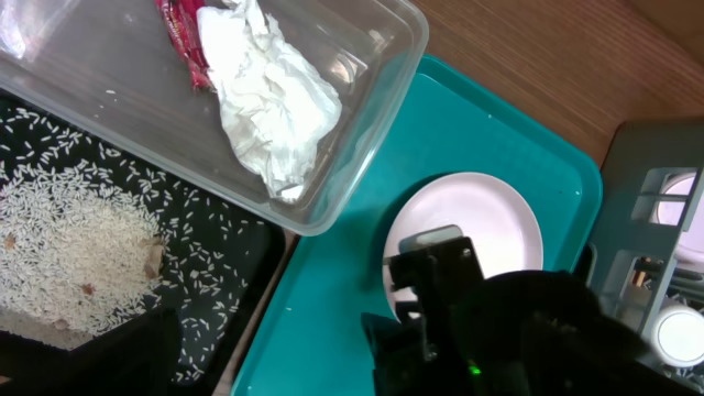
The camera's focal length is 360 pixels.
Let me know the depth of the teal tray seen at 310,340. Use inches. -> ~13.9 inches
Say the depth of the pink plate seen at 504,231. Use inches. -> ~15.7 inches
